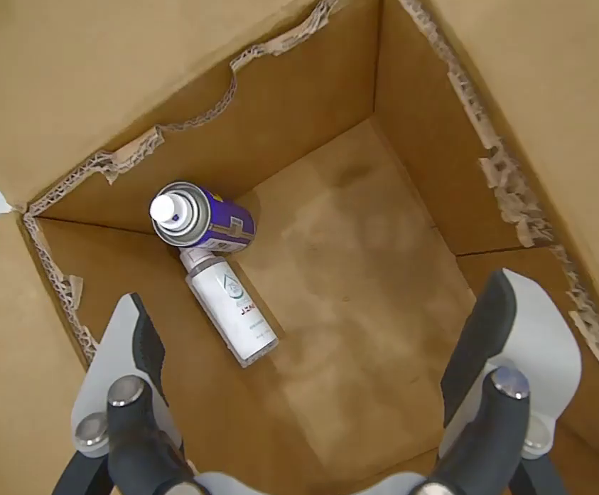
how far away is the small white bottle at pixel (232,306) from the camera in this shot
Answer:
11.2 in
how far away is the spray can at pixel (206,223) from the camera in this shot
Answer:
9.3 in
how far away is the open-flapped cardboard box at pixel (521,62) from the camera in this shot
Answer:
5.5 in
how far away is the surface at (384,108) from the camera in this shot
Answer:
10.2 in
how far away is the surface at (598,434) from the camera in this shot
Answer:
6.8 in
